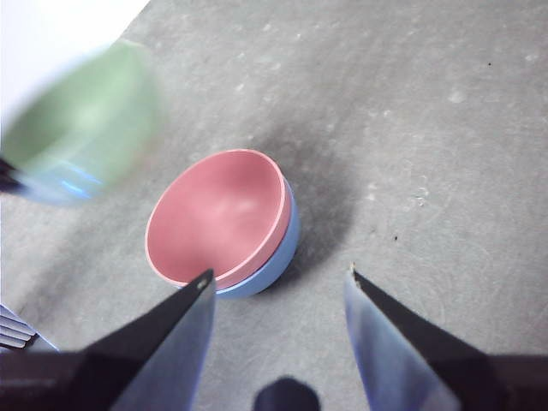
Query: Determine if the end effector, advanced 8.8 cm along its pointing direction, would still be short of the blue bowl located at (267, 274). Yes or no?
Result: yes
Query: Teleop check — nudging the hand 58 cm forward, would it still be short of the red bowl located at (219, 218)? Yes or no?
Result: no
Query: Does the end effector need a leftward or rightward shift to align with the red bowl located at (219, 218)? Tell me briefly.
Result: Should be left.
Query: What lateral correction lines the TCP up with the blue bowl located at (267, 274)? Round it. Tell me briefly.
Result: Best guess: 1 cm left.
